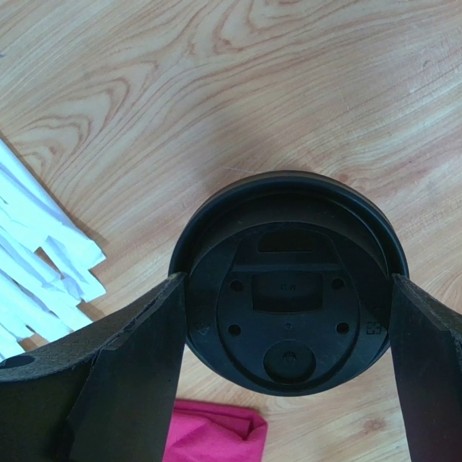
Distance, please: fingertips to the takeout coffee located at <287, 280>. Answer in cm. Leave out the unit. 1.1
